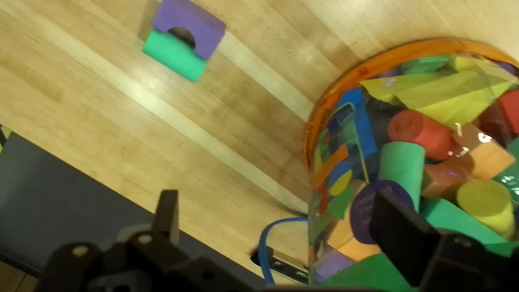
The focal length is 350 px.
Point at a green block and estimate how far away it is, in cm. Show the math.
Position in the image: (175, 55)
Opposite edges: (148, 37), (203, 71)
Span in pixels = sqrt((203 - 148)^2 + (71 - 37)^2) = 65 px
True span: about 7.3 cm
Depth = focal length * true span / span in pixels = 350 * 7.3 / 65 = 39.3 cm
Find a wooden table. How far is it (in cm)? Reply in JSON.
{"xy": [71, 112], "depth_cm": 51.5}
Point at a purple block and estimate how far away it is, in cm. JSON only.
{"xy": [194, 18], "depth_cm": 38.8}
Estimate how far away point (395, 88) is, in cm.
39.9
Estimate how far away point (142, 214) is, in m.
2.091
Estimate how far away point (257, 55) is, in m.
0.441
